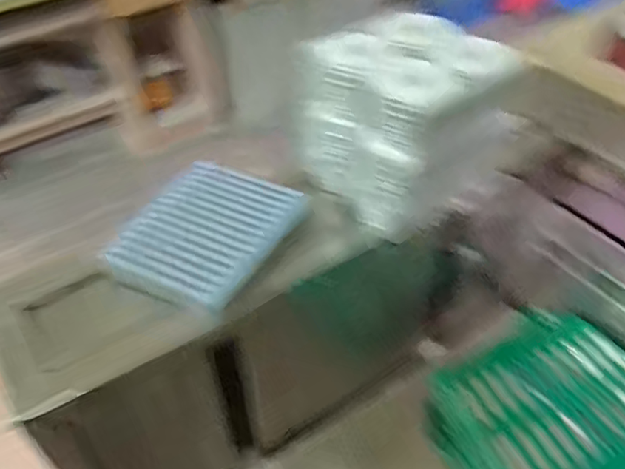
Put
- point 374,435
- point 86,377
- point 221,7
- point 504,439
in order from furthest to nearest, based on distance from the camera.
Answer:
point 221,7 > point 374,435 > point 504,439 > point 86,377

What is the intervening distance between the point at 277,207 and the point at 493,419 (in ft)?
1.14

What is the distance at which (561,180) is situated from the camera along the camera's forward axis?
664 millimetres

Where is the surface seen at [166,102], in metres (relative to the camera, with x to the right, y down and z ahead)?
(-0.660, -0.599, 2.573)

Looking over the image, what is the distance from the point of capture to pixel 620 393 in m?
0.66

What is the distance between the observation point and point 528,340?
0.69 metres

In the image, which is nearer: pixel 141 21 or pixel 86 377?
pixel 86 377

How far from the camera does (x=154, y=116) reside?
261.9cm

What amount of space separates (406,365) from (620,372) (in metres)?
0.27

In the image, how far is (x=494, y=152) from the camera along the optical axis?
0.53m

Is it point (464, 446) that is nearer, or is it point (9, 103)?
point (464, 446)

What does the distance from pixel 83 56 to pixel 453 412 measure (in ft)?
6.72

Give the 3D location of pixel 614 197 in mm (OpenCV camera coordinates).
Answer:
(355, -43, 660)

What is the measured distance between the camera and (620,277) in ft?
2.28

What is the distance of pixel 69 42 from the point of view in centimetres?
209.6

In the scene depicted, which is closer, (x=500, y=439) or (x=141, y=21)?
(x=500, y=439)

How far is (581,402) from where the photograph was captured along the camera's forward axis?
0.66m

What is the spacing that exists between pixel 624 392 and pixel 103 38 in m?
2.08

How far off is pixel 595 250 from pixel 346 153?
14.87 inches

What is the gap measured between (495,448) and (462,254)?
0.26 meters

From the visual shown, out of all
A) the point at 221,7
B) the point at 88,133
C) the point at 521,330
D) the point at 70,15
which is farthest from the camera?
the point at 88,133

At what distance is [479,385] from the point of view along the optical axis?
65.2cm

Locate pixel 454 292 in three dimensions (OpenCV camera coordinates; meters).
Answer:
(0.198, 0.081, 0.783)
